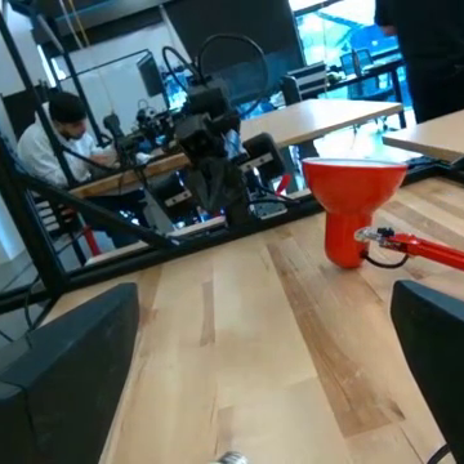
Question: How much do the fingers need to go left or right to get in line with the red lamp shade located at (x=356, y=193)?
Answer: About 11.3cm to the right.

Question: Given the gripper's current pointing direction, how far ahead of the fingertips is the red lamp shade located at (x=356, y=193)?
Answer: Roughly 35.1cm ahead of the tips.

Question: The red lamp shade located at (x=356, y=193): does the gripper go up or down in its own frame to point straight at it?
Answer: Shift down.

